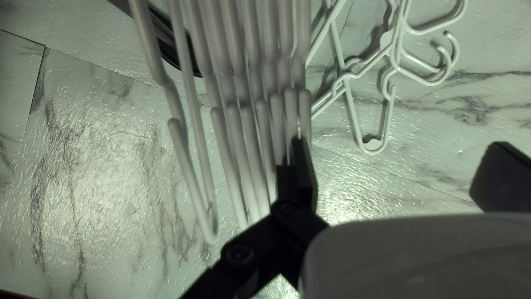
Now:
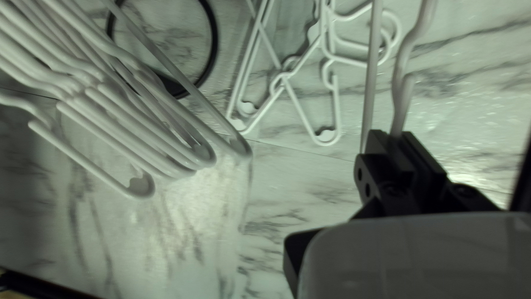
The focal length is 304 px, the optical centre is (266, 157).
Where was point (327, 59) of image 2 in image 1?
[390, 68]
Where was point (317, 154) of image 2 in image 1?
[356, 161]
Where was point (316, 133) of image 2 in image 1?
[363, 140]
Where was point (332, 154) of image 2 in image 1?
[370, 162]
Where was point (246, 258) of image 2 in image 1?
hidden
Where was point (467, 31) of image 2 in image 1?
[507, 70]
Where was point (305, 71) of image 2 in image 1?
[365, 76]
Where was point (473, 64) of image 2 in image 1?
[505, 100]
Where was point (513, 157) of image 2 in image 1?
hidden
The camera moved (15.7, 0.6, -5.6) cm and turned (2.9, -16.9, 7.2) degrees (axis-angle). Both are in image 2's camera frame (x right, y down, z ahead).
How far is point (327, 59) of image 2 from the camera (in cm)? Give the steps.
Match in image 1: (390, 68)
Lens distortion: small
Corrected for the turn = (390, 68) rotated by (-2.9, 16.9, -7.2) degrees = (495, 46)
Disparity in x = 495 - 327 = 168 px
Pixels from centre = 495 - 266 = 229 px
Depth = (focal length * move right - pixels from centre * move ahead) / disparity = (304 * 15.7 - 229 * (-5.6)) / 168 = (4772.8 - (-1282.4)) / 168 = 6055.2 / 168 = 36.0 cm
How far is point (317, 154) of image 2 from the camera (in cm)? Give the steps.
Match in image 1: (356, 161)
Lens distortion: small
Corrected for the turn = (356, 161) rotated by (-2.9, 16.9, -7.2) degrees = (467, 159)
Disparity in x = 467 - 317 = 150 px
Pixels from centre = 467 - 266 = 201 px
Depth = (focal length * move right - pixels from centre * move ahead) / disparity = (304 * 15.7 - 201 * (-5.6)) / 150 = (4772.8 - (-1125.6)) / 150 = 5898.4 / 150 = 39.3 cm
